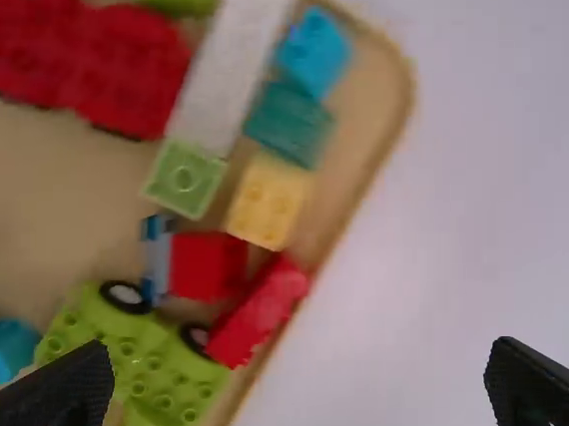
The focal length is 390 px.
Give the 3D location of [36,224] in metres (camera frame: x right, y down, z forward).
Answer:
(-0.138, 0.007, 0.220)

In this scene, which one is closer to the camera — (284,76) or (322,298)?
(284,76)

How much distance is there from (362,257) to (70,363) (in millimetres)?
181

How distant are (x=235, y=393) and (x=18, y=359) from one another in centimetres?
11.9

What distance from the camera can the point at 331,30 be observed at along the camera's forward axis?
19.0 centimetres

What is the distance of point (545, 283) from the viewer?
24.4 centimetres

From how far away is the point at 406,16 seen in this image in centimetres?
22.1

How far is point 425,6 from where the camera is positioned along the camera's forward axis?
0.724 feet

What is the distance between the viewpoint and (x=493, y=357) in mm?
91

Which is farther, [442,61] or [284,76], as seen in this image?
[442,61]

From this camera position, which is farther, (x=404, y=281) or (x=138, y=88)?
(x=404, y=281)

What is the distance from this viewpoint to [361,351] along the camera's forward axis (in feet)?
0.798

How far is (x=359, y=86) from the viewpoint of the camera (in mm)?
221

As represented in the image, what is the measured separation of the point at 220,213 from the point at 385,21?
0.144m

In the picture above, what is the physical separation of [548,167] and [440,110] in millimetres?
79

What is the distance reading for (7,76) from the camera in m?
0.190

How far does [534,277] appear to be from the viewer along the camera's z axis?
0.243m

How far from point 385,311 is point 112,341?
15.8 centimetres

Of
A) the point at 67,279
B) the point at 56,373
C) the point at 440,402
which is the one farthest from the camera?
the point at 440,402

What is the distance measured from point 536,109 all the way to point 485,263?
0.099 meters

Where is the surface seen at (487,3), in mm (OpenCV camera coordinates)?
(118, -122, 222)

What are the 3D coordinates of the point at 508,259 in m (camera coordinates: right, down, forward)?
(0.143, 0.030, 0.241)

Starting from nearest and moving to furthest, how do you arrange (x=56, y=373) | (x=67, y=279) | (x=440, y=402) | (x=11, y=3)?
(x=56, y=373), (x=11, y=3), (x=67, y=279), (x=440, y=402)
